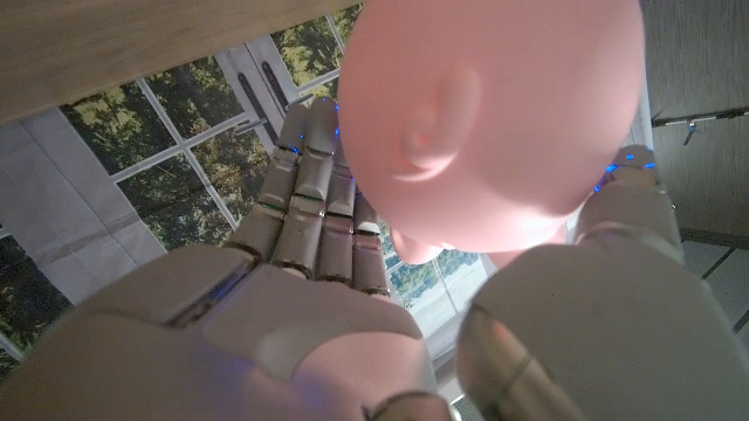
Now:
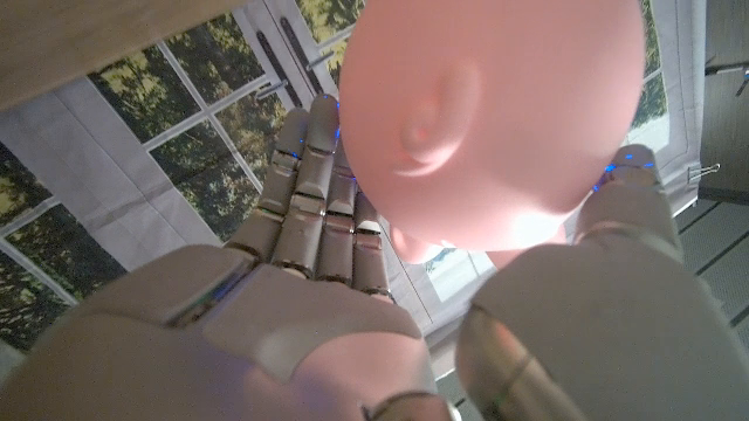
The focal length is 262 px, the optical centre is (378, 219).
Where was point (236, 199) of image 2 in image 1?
[207, 233]
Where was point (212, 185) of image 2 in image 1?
[181, 218]
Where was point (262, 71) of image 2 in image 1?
[242, 110]
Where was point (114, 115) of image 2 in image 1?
[83, 146]
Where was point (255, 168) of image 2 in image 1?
[229, 202]
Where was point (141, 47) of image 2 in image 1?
[119, 82]
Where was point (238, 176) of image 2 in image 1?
[210, 209]
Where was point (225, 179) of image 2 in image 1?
[196, 212]
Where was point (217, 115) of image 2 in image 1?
[192, 149]
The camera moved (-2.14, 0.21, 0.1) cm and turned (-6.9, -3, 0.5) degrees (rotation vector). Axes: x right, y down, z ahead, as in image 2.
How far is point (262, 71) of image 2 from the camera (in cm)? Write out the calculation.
Same point in image 1: (242, 110)
Lens distortion: small, but non-square pixels can throw off triangulation
Depth by eye ≈ 45.1 cm
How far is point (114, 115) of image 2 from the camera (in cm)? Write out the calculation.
Same point in image 1: (83, 146)
Lens distortion: small
Without the rotation = (83, 146) rotated by (6.9, 3, -0.5) degrees = (101, 118)
Shift in x = 101 − 114 = -13 px
Pixels from centre = 101 − 378 = -277 px
Depth = (focal length × move right − pixels from centre × move ahead) / shift = (262 × (-2.14) − (-277) × 0.1) / (-13) = (-560.68 − (-27.7)) / (-13) = -532.98 / (-13) = 41.0 cm
